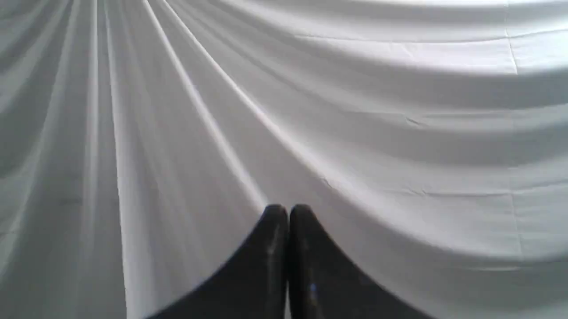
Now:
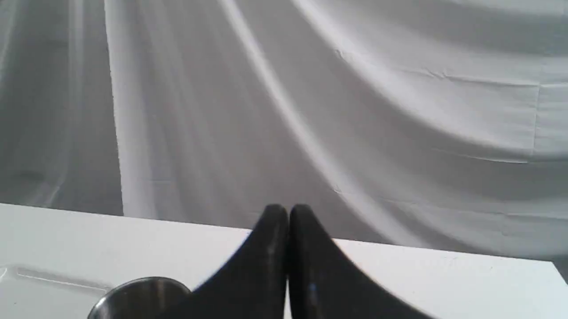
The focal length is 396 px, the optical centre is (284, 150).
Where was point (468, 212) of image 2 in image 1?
out of view
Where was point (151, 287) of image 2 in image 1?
out of view
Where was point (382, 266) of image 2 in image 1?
out of view
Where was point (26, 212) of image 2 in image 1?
out of view
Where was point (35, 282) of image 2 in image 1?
out of view
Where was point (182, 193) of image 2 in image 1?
out of view
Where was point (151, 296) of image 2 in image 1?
out of view
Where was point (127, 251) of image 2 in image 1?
out of view
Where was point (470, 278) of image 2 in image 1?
out of view
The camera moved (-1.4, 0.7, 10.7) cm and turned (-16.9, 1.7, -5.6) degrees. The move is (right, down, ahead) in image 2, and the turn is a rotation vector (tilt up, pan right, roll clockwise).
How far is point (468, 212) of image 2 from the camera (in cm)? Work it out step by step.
In image 1: out of view, so can't triangulate
Estimated depth ≈ 74.6 cm
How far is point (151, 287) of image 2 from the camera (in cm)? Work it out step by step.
In image 1: out of view, so can't triangulate
Estimated depth ≈ 38.6 cm
